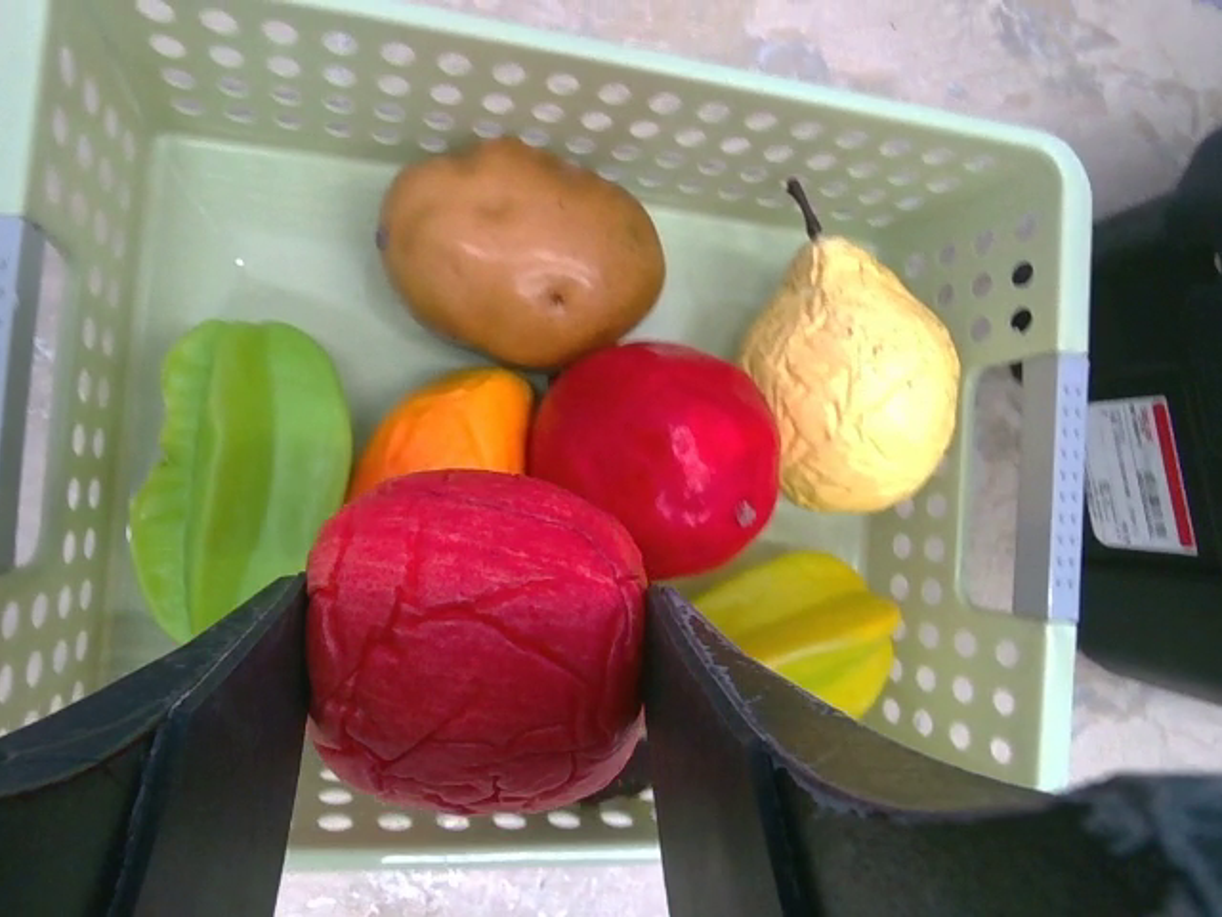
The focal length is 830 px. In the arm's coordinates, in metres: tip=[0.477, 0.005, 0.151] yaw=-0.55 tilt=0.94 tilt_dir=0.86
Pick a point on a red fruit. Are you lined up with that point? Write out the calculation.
Red fruit: at (474, 572)
Spot straight below the gripper: (481, 598)
Gap right in the picture ≈ -0.005 m
Gap up in the picture ≈ 0.006 m
Picture right, in the arm's axes = (cos(yaw), sin(yaw)) = (cos(-0.55), sin(-0.55)) = (0.853, -0.523)
Picture up, in the arm's axes = (-sin(yaw), cos(yaw)) = (0.523, 0.853)
Move = gap right × picture right + gap up × picture up = -0.005 × (0.853, -0.523) + 0.006 × (0.523, 0.853) = (-0.001, 0.008) m
Goal = tip + move = (0.477, 0.005) + (-0.001, 0.008) = (0.476, 0.013) m
Distance to move = √((-0.001)² + 0.008²) = 0.008 m
Lined up (within 0.02 m)? 0.008 < 0.02, so yes
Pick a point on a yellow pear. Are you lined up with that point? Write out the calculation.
Yellow pear: at (852, 362)
Spot straight below the gripper: (481, 598)
Gap right in the picture ≈ 0.122 m
Gap up in the picture ≈ 0.062 m
Picture right, in the arm's axes = (cos(yaw), sin(yaw)) = (cos(-0.55), sin(-0.55)) = (0.853, -0.523)
Picture up, in the arm's axes = (-sin(yaw), cos(yaw)) = (0.523, 0.853)
Move = gap right × picture right + gap up × picture up = 0.122 × (0.853, -0.523) + 0.062 × (0.523, 0.853) = (0.136, -0.011) m
Goal = tip + move = (0.477, 0.005) + (0.136, -0.011) = (0.613, -0.006) m
Distance to move = √(0.136² + (-0.011)²) = 0.136 m
Lined up (within 0.02 m)? 0.136 ≥ 0.02, so no
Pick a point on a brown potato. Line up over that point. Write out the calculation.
Brown potato: at (520, 247)
Spot straight below the gripper: (481, 598)
Gap right in the picture ≈ 0.023 m
Gap up in the picture ≈ 0.093 m
Picture right, in the arm's axes = (cos(yaw), sin(yaw)) = (cos(-0.55), sin(-0.55)) = (0.853, -0.523)
Picture up, in the arm's axes = (-sin(yaw), cos(yaw)) = (0.523, 0.853)
Move = gap right × picture right + gap up × picture up = 0.023 × (0.853, -0.523) + 0.093 × (0.523, 0.853) = (0.068, 0.067) m
Goal = tip + move = (0.477, 0.005) + (0.068, 0.067) = (0.545, 0.072) m
Distance to move = √(0.068² + 0.067²) = 0.095 m
Lined up before moving (within 0.02 m)? 0.095 ≥ 0.02, so no
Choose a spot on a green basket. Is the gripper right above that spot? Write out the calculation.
Green basket: at (205, 128)
Spot straight below the gripper: (481, 598)
Gap right in the picture ≈ -0.070 m
Gap up in the picture ≈ 0.138 m
Picture right, in the arm's axes = (cos(yaw), sin(yaw)) = (cos(-0.55), sin(-0.55)) = (0.853, -0.523)
Picture up, in the arm's axes = (-sin(yaw), cos(yaw)) = (0.523, 0.853)
Move = gap right × picture right + gap up × picture up = -0.070 × (0.853, -0.523) + 0.138 × (0.523, 0.853) = (0.012, 0.154) m
Goal = tip + move = (0.477, 0.005) + (0.012, 0.154) = (0.489, 0.159) m
Distance to move = √(0.012² + 0.154²) = 0.154 m
Lined up (within 0.02 m)? 0.154 ≥ 0.02, so no
